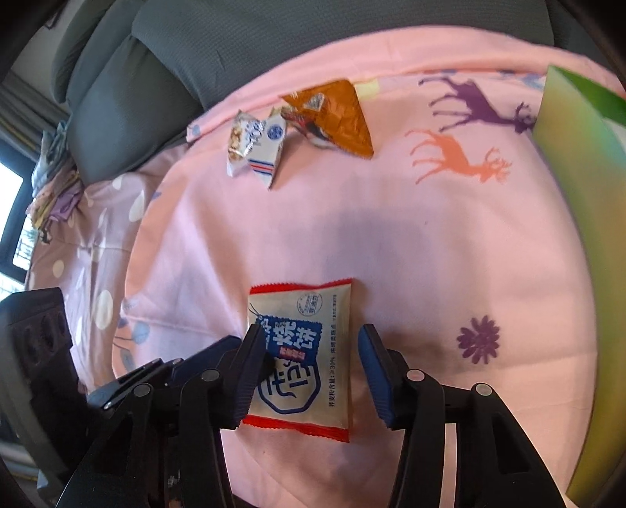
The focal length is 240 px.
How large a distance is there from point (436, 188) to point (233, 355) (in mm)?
152

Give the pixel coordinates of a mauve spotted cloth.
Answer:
(93, 242)

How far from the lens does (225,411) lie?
6.5 cm

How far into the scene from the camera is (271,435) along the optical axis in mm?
126

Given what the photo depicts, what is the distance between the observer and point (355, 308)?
0.446ft

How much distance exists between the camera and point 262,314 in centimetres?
15.4

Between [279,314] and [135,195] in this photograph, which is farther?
[135,195]

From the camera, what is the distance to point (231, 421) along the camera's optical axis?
6.4 centimetres

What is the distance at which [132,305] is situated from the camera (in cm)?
23.9

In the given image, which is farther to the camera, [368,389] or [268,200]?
[268,200]

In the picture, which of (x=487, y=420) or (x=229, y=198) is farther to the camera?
(x=229, y=198)

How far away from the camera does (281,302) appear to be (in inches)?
6.01

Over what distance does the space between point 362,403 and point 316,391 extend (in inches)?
1.03

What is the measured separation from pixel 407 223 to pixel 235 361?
0.12 meters

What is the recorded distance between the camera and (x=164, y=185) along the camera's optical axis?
0.991ft

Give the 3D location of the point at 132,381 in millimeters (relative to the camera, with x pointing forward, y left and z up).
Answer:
(121, 126, -81)

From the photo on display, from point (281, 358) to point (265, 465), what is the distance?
0.08 metres

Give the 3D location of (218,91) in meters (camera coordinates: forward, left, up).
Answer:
(0.313, 0.159, 0.304)
